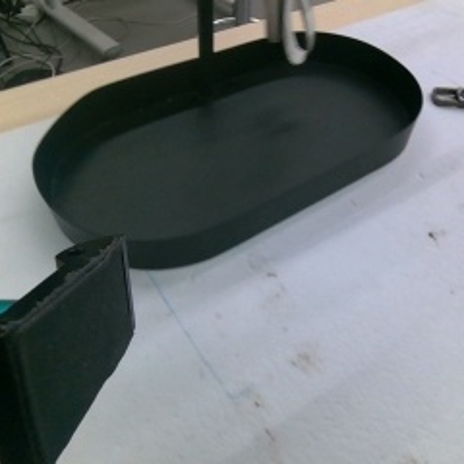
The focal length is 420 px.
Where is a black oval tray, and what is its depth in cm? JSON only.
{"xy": [184, 157], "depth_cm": 30.8}
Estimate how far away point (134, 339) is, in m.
0.23
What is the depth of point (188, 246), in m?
0.24
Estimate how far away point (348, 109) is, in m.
0.36
